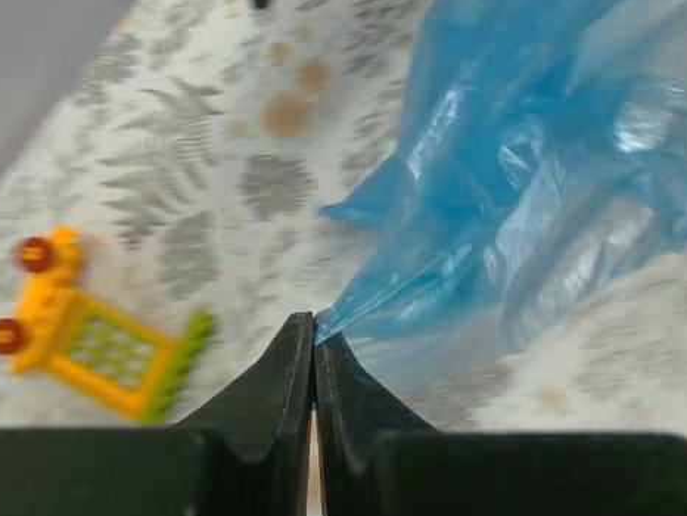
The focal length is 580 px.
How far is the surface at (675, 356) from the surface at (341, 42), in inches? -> 14 inches
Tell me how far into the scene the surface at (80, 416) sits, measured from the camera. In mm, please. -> That's 456 millimetres.
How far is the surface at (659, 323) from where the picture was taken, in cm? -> Depth: 42 centimetres.
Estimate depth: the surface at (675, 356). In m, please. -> 0.42 metres, roughly.
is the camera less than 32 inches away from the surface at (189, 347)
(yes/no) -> yes
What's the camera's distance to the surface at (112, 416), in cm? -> About 45 centimetres.
